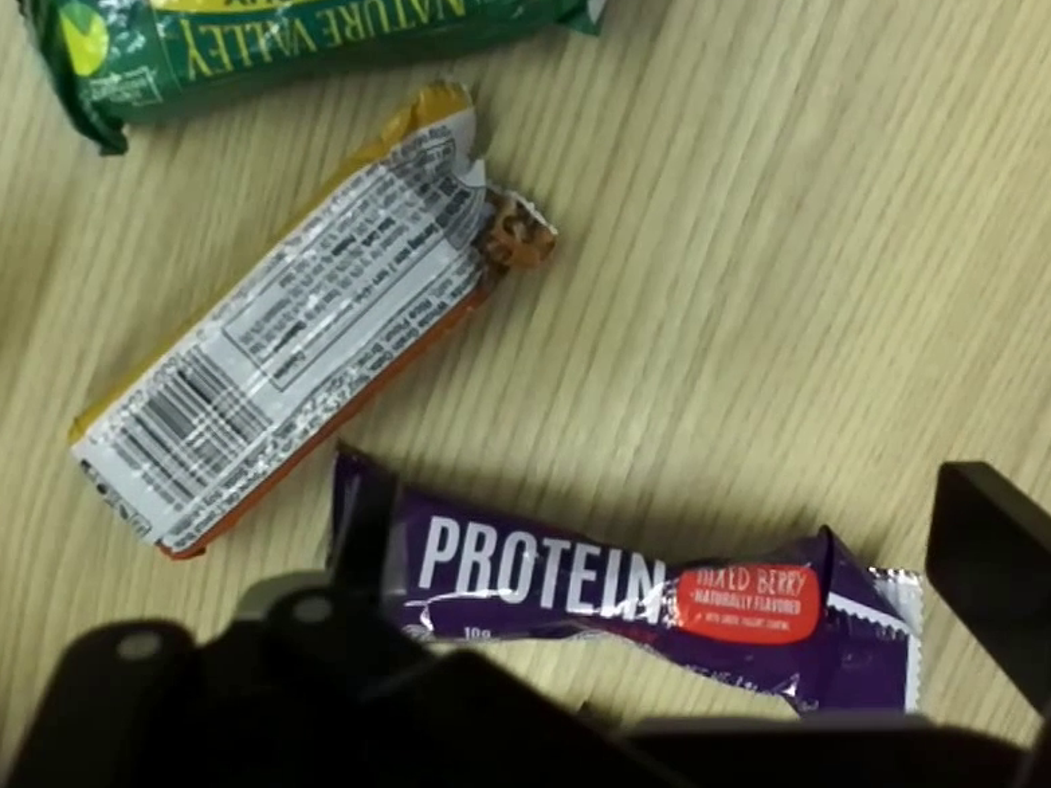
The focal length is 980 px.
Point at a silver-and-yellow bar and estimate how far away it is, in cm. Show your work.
Pixel: (287, 326)
Opposite edges: (105, 498), (486, 173)
Apparent size = √((486 - 105)² + (498 - 173)²) = 501 px
Physical size ≈ 11.6 cm
Depth = focal length · physical size / apparent size = 980 · 11.6 / 501 = 22.7 cm
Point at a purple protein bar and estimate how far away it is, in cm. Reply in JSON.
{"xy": [542, 567], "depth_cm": 22.5}
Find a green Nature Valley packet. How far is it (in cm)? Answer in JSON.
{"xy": [316, 19], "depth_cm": 20.1}
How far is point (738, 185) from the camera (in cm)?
23.3
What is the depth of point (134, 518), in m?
0.229
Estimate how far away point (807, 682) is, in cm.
22.9
